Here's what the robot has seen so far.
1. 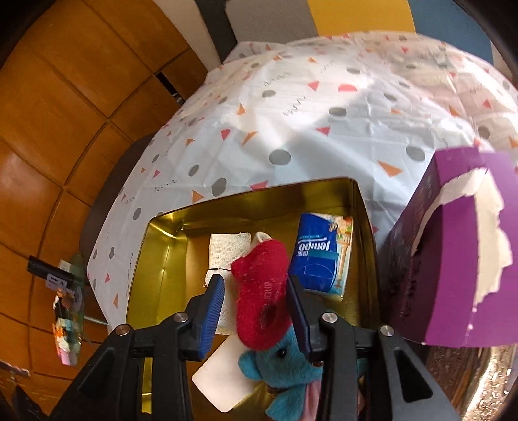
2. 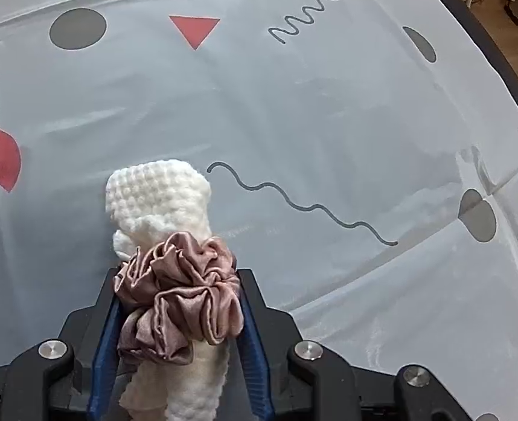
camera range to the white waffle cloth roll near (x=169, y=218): 11 centimeters
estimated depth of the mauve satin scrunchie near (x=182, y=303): 9 centimeters
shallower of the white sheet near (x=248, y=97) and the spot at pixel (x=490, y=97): The white sheet near (x=248, y=97)
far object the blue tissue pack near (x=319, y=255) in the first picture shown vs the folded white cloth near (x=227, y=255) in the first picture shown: The folded white cloth
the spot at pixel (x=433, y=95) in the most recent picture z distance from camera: 20 centimeters
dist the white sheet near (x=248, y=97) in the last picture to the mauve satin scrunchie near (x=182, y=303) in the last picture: 11 centimeters
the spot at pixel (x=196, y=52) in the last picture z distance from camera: 17 centimeters
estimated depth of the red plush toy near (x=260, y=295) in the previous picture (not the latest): 13 centimeters
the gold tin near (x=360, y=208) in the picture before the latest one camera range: 16 centimeters
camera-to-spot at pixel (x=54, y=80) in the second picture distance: 15 centimeters
